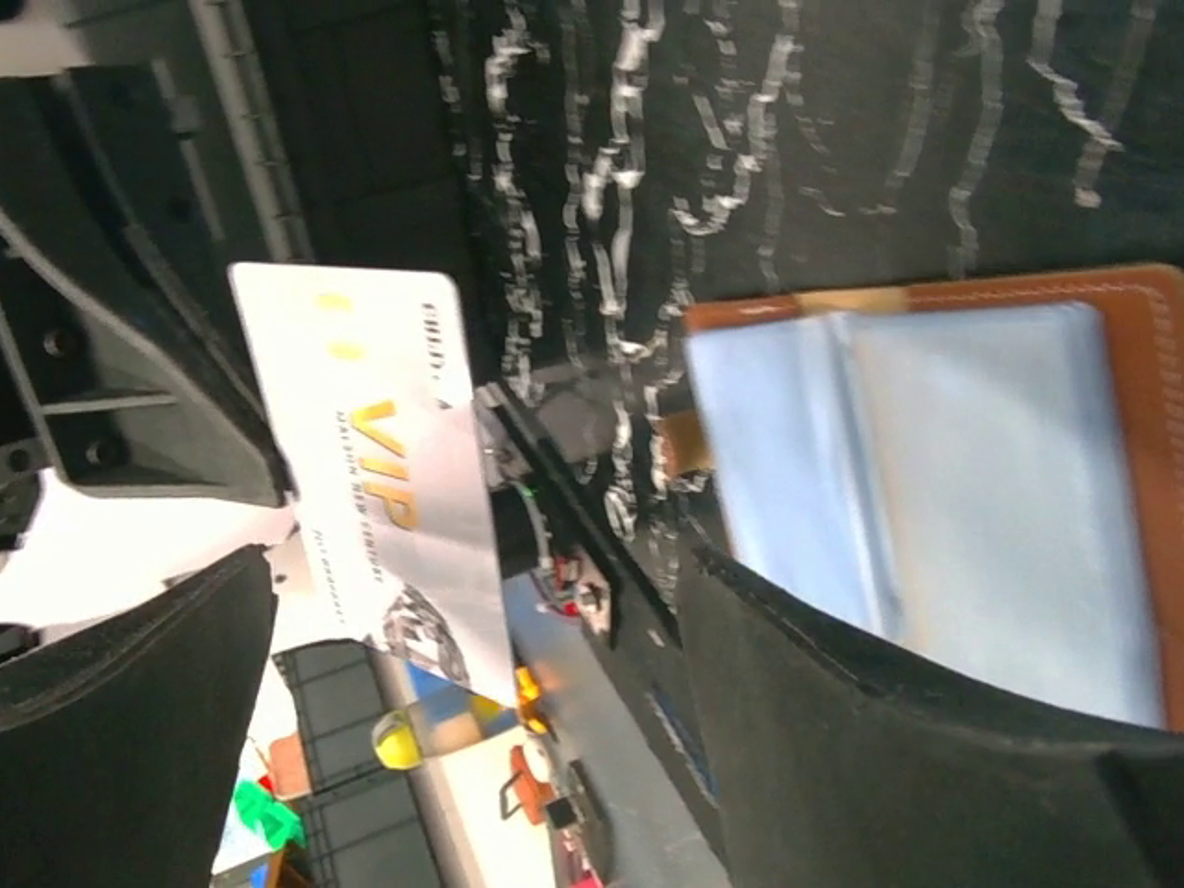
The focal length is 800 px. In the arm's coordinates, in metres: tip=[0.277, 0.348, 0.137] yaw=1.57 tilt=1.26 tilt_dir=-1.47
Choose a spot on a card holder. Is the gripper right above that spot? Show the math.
Card holder: at (1122, 309)
Where the gripper would land: (474, 555)
Error right in the image ≈ 0.011 m
Error up in the image ≈ 0.039 m
Image right, in the arm's axes = (cos(yaw), sin(yaw)) = (cos(1.57), sin(1.57)) = (0.001, 1.000)
Image up, in the arm's axes = (-sin(yaw), cos(yaw)) = (-1.000, 0.001)
Move = error right × image right + error up × image up = 0.011 × (0.001, 1.000) + 0.039 × (-1.000, 0.001) = (-0.039, 0.011) m
New position = tip + move = (0.277, 0.348) + (-0.039, 0.011) = (0.238, 0.359) m
Length of the move = √((-0.039)² + 0.011²) = 0.041 m
Lined up (within 0.02 m)? 0.041 ≥ 0.02, so no
